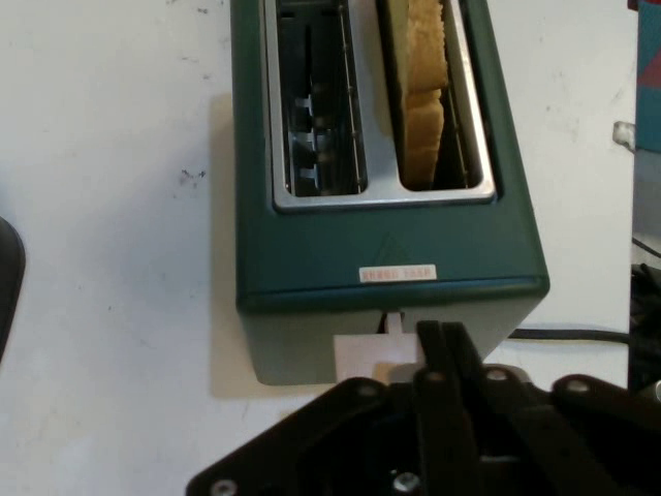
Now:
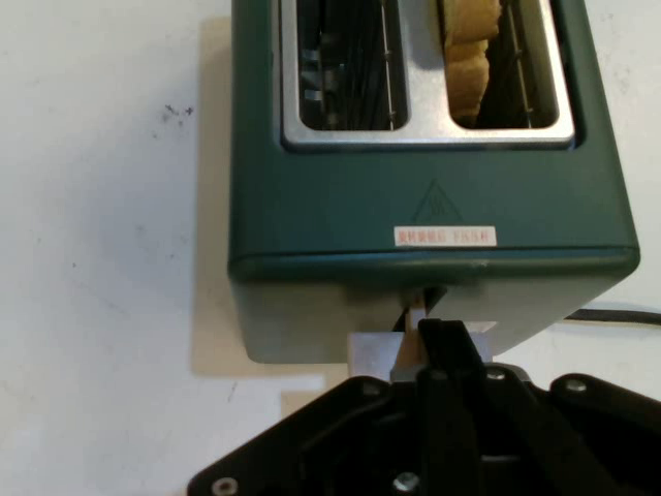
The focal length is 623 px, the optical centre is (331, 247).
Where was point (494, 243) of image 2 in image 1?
[434, 277]
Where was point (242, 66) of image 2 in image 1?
[242, 151]
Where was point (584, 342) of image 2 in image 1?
[546, 357]
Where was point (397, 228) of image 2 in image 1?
[361, 269]
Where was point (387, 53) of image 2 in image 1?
[354, 132]
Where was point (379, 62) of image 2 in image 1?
[350, 138]
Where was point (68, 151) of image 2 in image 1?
[102, 213]
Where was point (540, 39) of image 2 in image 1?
[470, 118]
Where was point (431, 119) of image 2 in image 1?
[385, 184]
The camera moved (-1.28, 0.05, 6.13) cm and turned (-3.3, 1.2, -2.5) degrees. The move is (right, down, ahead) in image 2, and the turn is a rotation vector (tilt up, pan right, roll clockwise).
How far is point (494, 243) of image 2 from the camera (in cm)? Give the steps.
In image 1: (434, 277)
Lens distortion: small
Corrected for the turn = (434, 277) rotated by (3.3, -1.2, 2.5) degrees = (420, 245)
Parallax in x = 420 − 494 = -74 px
Pixels from centre = 420 − 331 = 89 px
Depth = (focal length × move right − pixels from centre × move ahead) / parallax = (623 × (-1.28) − 89 × 6.13) / (-74) = (-797.44 − 545.57) / (-74) = -1343.01 / (-74) = 18.1 cm
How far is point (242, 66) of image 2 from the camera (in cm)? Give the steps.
In image 1: (242, 151)
Lens distortion: small
Corrected for the turn = (242, 151) rotated by (3.3, -1.2, 2.5) degrees = (233, 109)
Parallax in y = 109 − 66 = 43 px
Pixels from centre = 109 − 247 = -138 px
Depth = (focal length × move down − pixels from centre × move ahead) / parallax = (623 × 0.05 − (-138) × 6.13) / 43 = (31.15 − (-845.94)) / 43 = 877.09 / 43 = 20.4 cm
